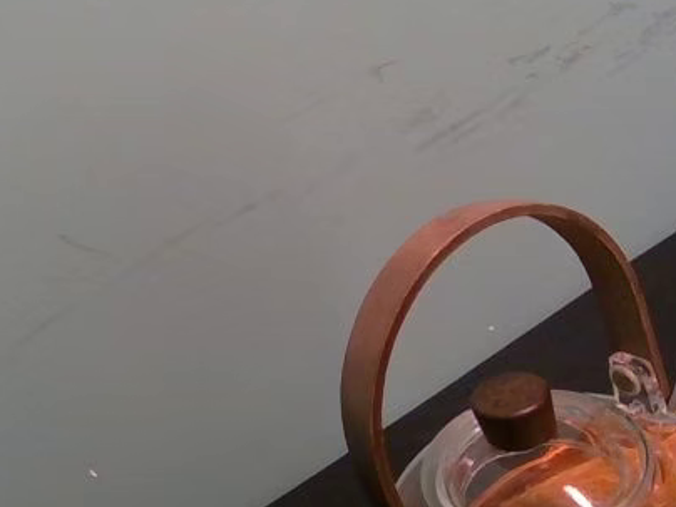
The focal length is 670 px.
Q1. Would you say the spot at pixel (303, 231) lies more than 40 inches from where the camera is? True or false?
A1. false

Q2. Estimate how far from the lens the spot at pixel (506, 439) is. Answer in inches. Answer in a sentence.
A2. In camera coordinates, the spot at pixel (506, 439) has a depth of 8.6 inches.

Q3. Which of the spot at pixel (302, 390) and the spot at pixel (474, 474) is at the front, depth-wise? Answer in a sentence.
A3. Comparing the spot at pixel (302, 390) and the spot at pixel (474, 474), the smaller distance from the camera belongs to the spot at pixel (474, 474).

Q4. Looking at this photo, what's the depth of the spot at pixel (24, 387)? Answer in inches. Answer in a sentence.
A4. Measured from the camera, the spot at pixel (24, 387) is 15.6 inches away.

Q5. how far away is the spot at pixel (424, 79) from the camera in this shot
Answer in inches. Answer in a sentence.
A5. From the viewpoint of this photo, the spot at pixel (424, 79) is 17.1 inches away.

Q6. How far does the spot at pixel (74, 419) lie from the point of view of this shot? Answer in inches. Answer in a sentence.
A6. Measured from the camera, the spot at pixel (74, 419) is 16.2 inches away.

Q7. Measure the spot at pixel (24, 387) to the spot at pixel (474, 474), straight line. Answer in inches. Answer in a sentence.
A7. A straight line from the spot at pixel (24, 387) to the spot at pixel (474, 474) would be 11.5 inches long.

